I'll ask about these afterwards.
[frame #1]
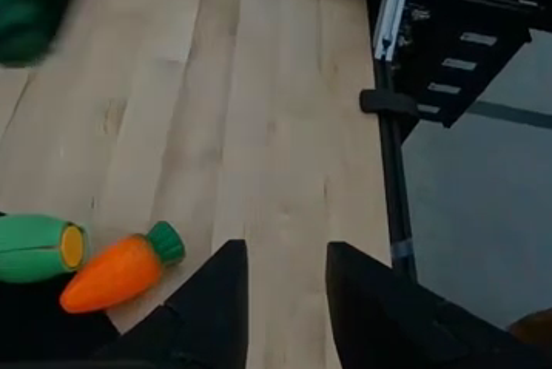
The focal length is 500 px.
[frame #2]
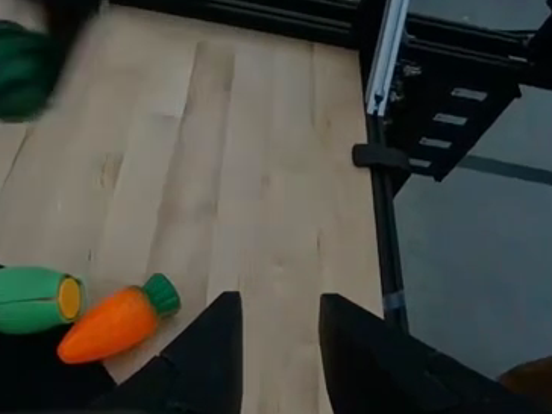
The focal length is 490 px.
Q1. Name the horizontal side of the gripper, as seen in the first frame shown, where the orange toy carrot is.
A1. left

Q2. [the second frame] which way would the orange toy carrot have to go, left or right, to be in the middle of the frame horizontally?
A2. right

